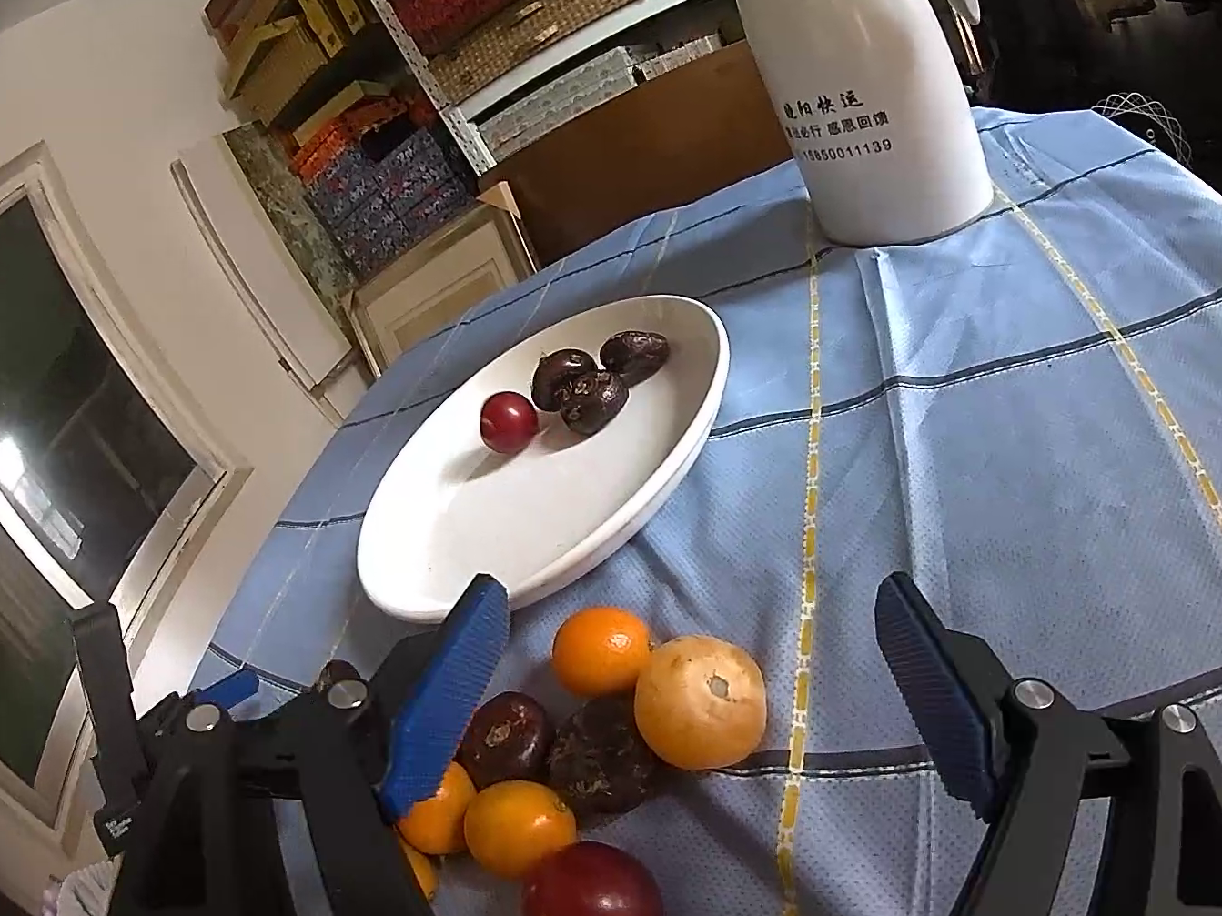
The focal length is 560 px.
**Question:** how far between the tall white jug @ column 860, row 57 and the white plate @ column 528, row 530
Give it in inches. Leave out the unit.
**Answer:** 13

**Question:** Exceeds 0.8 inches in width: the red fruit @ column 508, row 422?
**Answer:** Yes

